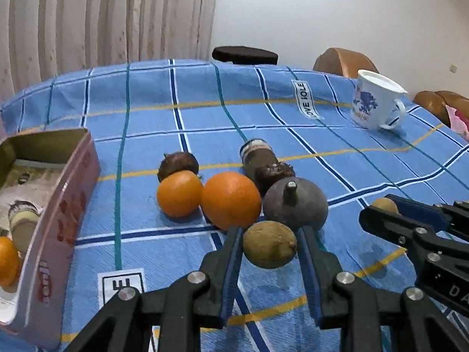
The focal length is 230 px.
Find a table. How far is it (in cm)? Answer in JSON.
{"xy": [342, 147], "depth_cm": 32.9}
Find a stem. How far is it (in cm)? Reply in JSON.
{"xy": [290, 190], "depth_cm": 15.8}
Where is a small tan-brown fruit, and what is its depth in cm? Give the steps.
Pixel: (270, 244)
Endpoints: (269, 220), (269, 269)
Apparent size = 269 − 220 = 49 px
Physical size ≈ 2.6 cm
Depth = focal length × physical size / apparent size = 230 × 2.6 / 49 = 12.2 cm
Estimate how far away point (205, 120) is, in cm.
32.4
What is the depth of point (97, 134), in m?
0.255
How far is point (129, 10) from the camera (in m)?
0.965
